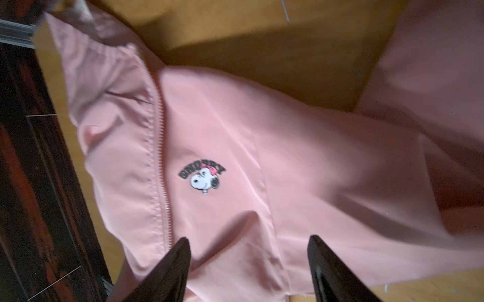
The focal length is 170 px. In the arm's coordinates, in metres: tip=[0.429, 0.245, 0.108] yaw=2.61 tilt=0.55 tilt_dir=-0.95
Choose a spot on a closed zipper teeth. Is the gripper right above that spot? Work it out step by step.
Closed zipper teeth: pixel (161, 156)
Going straight down, the gripper lands at: (274, 201)
Error right in the image ≈ -0.135 m
Error up in the image ≈ 0.015 m
Image right, in the arm's axes = (cos(yaw), sin(yaw)) = (cos(2.61), sin(2.61)) = (-0.862, 0.507)
Image up, in the arm's axes = (-sin(yaw), cos(yaw)) = (-0.507, -0.862)
Move = error right * image right + error up * image up = -0.135 * (-0.862, 0.507) + 0.015 * (-0.507, -0.862) = (0.109, -0.081) m
Goal = tip + move = (0.429, 0.245) + (0.109, -0.081) = (0.538, 0.164) m
Distance to move = sqrt(0.109^2 + (-0.081)^2) = 0.136 m
Lined up (within 0.02 m)? 0.136 >= 0.02, so no
